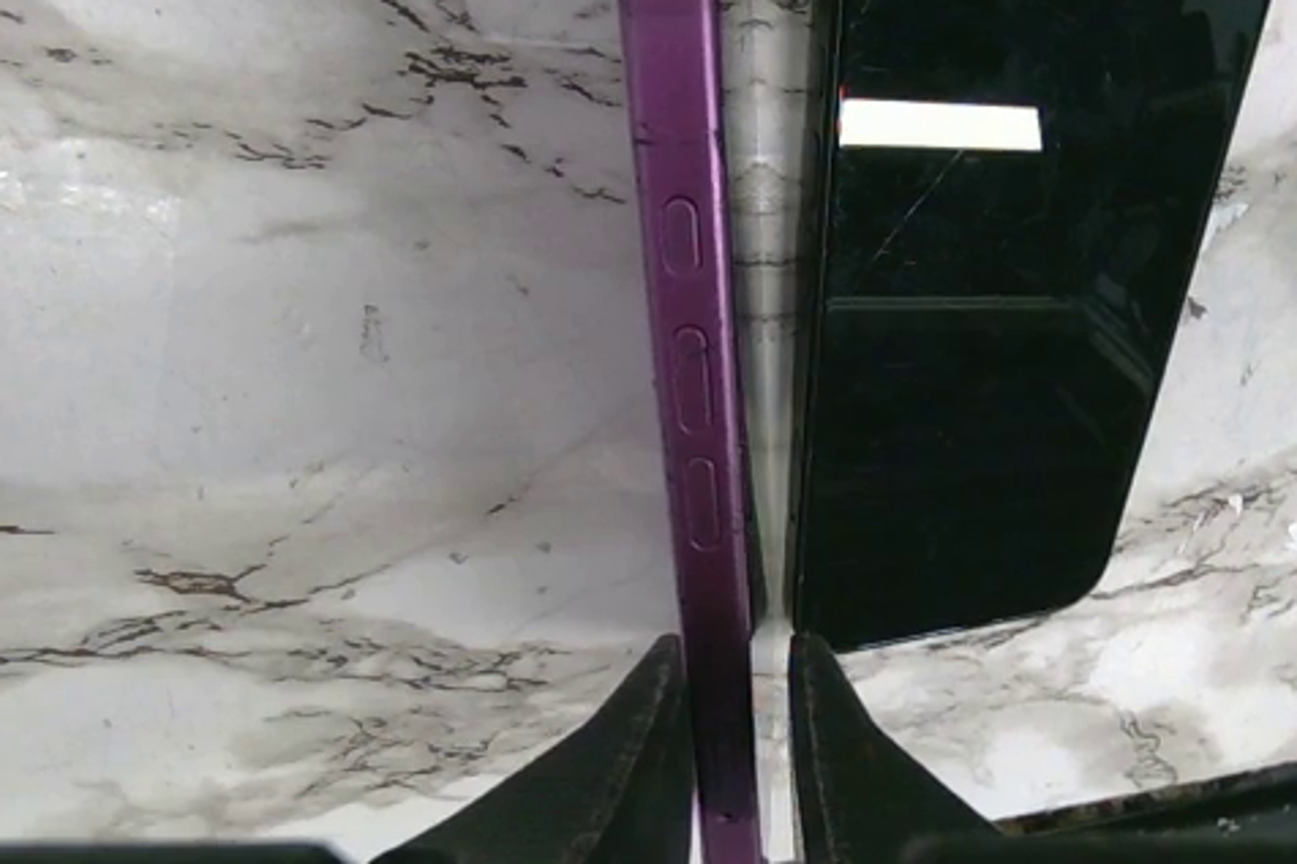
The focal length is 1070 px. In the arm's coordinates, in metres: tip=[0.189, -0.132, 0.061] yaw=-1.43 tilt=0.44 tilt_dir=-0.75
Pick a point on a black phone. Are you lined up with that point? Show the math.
Black phone: pixel (1036, 25)
Going straight down, the gripper lands at: (745, 658)
Offset right in the image ≈ 0.059 m
Offset up in the image ≈ 0.072 m
Image right, in the arm's axes = (cos(yaw), sin(yaw)) = (cos(-1.43), sin(-1.43)) = (0.140, -0.990)
Image up, in the arm's axes = (-sin(yaw), cos(yaw)) = (0.990, 0.140)
Move = offset right × image right + offset up × image up = 0.059 × (0.140, -0.990) + 0.072 × (0.990, 0.140) = (0.080, -0.048) m
Target = tip + move = (0.189, -0.132) + (0.080, -0.048) = (0.269, -0.180) m
Distance to move = √(0.080² + (-0.048)²) = 0.093 m
Lined up (within 0.02 m)? 0.093 ≥ 0.02, so no
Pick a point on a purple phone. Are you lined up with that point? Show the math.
Purple phone: pixel (704, 393)
Going straight down, the gripper lands at: (745, 658)
Offset right in the image ≈ -0.003 m
Offset up in the image ≈ 0.041 m
Image right, in the arm's axes = (cos(yaw), sin(yaw)) = (cos(-1.43), sin(-1.43)) = (0.140, -0.990)
Image up, in the arm's axes = (-sin(yaw), cos(yaw)) = (0.990, 0.140)
Move = offset right × image right + offset up × image up = -0.003 × (0.140, -0.990) + 0.041 × (0.990, 0.140) = (0.040, 0.009) m
Target = tip + move = (0.189, -0.132) + (0.040, 0.009) = (0.229, -0.123) m
Distance to move = √(0.040² + 0.009²) = 0.041 m
Lined up (within 0.02 m)? 0.041 ≥ 0.02, so no
